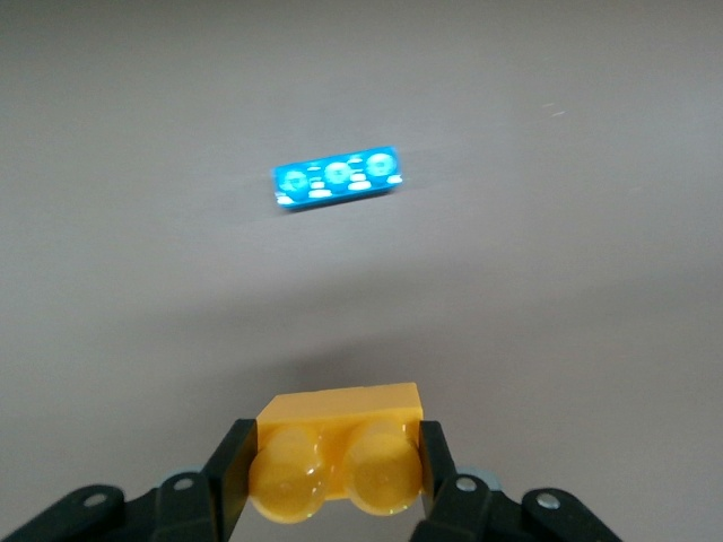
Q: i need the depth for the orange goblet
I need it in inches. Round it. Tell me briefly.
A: I don't see an orange goblet.
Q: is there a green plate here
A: no
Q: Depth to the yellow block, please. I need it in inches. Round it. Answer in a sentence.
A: By my estimate, the yellow block is 6 inches from the camera.
